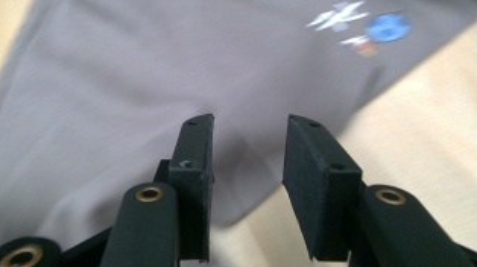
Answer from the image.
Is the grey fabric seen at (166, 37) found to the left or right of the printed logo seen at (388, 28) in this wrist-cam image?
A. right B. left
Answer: B
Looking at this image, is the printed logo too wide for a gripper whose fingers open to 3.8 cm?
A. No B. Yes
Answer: A
